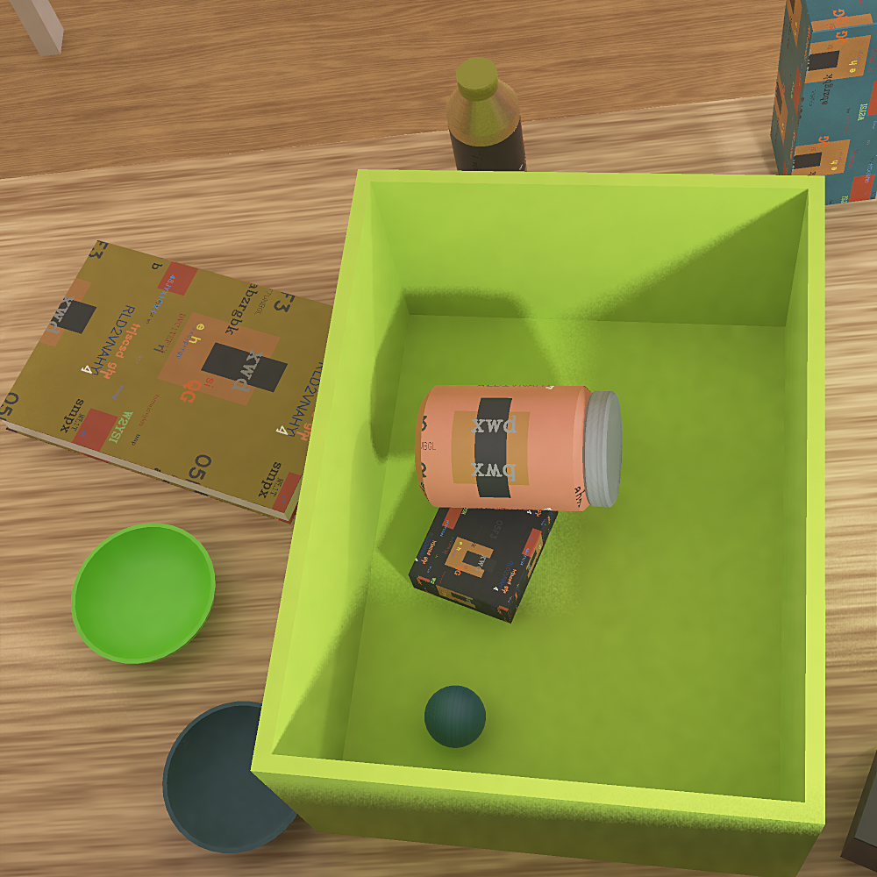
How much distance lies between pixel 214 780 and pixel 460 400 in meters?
0.300

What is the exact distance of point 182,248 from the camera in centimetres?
112.4

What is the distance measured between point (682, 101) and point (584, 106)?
5.89 inches

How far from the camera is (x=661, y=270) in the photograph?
3.173 feet

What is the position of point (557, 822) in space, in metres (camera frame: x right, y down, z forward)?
(0.066, 0.214, 0.773)

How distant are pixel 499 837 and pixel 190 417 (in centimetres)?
38.7

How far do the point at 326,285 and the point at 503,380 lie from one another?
0.168 meters

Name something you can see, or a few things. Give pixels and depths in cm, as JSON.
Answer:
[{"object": "jar", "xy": [518, 447], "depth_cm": 87.0}, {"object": "bottle", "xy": [485, 120], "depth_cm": 102.0}]

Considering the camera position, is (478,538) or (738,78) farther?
(738,78)

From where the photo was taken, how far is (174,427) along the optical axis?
3.361ft

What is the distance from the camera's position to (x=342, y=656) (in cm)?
90.1

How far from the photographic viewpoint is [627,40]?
2192 mm

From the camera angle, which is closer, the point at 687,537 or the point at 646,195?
the point at 646,195

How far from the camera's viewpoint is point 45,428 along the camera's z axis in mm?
1039

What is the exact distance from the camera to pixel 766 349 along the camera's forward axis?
1.007 m

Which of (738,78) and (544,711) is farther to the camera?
(738,78)

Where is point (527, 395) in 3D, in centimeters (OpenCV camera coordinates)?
(5.7, -2.7, 88.5)

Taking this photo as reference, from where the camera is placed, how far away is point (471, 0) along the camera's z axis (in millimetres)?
2275
